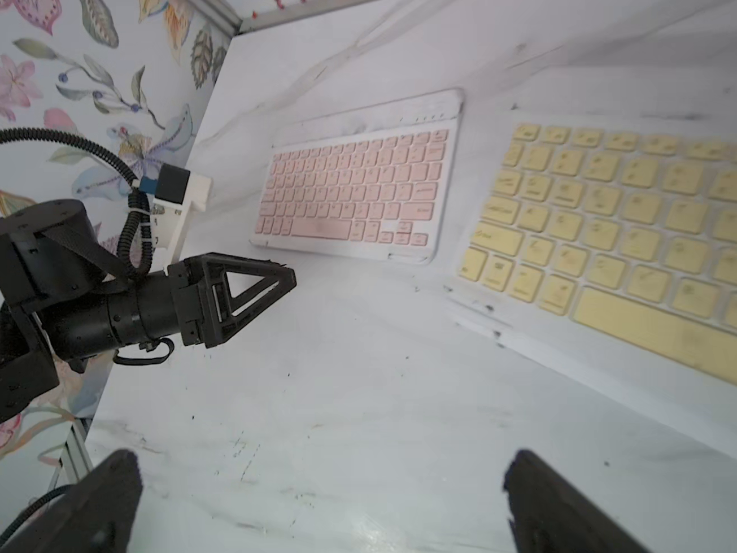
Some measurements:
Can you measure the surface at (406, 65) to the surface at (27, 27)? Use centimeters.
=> My estimate is 53.1 centimeters.
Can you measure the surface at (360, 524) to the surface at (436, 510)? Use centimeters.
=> My estimate is 6.8 centimeters.
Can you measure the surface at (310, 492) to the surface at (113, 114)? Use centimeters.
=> My estimate is 60.8 centimeters.
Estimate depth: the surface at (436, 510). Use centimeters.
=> Estimated at 28.2 centimeters.
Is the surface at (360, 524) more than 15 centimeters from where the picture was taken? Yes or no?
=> Yes.
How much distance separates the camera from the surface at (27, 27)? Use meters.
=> Roughly 0.457 meters from the viewpoint.
